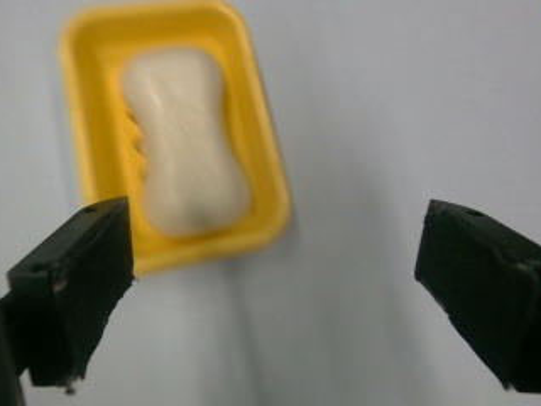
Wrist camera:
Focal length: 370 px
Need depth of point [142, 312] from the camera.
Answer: 18.6 cm.
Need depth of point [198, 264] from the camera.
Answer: 19.7 cm.
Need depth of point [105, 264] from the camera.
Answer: 7.6 cm.
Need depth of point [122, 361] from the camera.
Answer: 18.0 cm.
